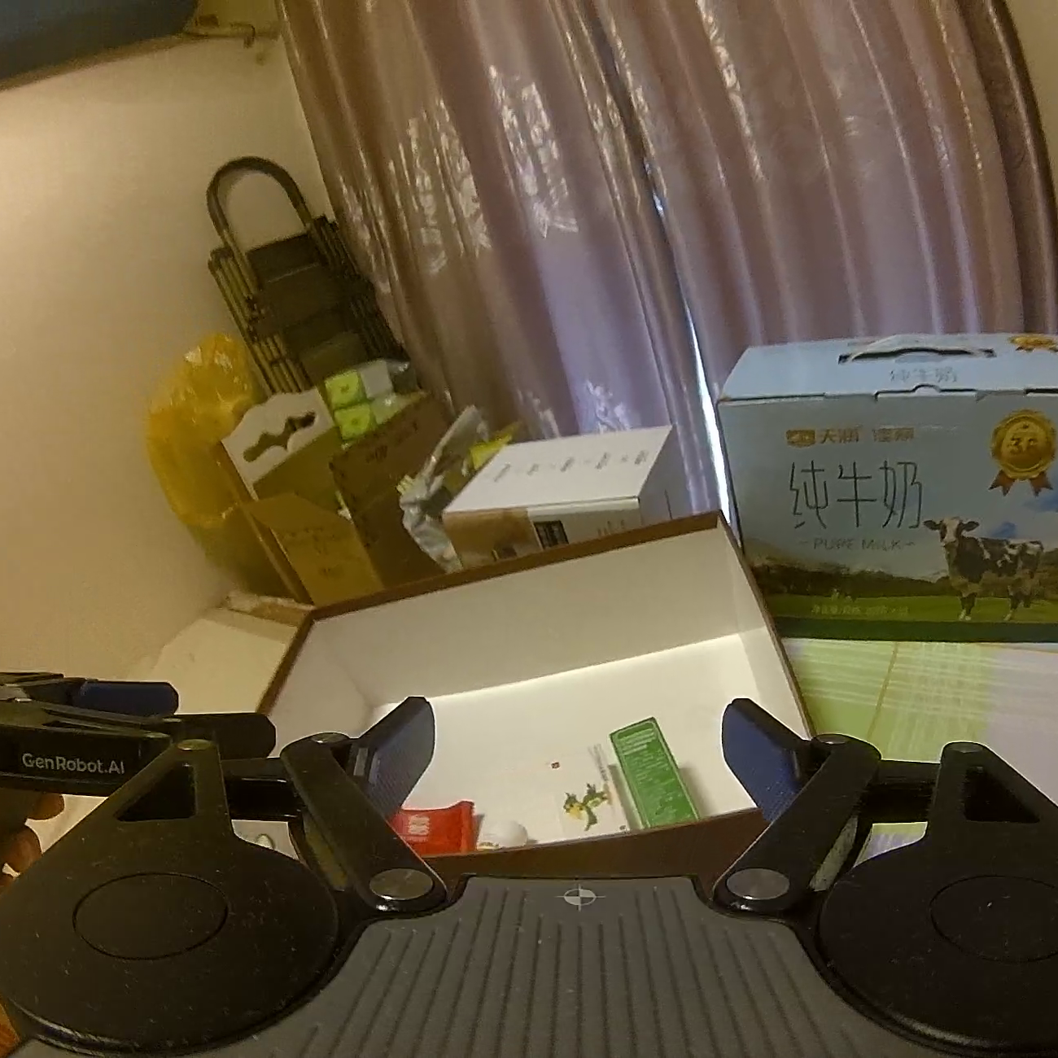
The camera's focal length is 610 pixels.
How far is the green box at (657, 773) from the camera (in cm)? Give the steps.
True size: about 3.0 cm
Opposite edges: (626, 787), (677, 766)
Size in pixels = sqrt((677 - 626)^2 + (787 - 766)^2) = 55 px
Depth = focal length * true size / size in pixels = 610 * 3.0 / 55 = 33.3 cm
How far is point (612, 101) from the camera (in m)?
1.045
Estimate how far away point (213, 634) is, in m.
1.394
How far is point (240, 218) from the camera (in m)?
1.422
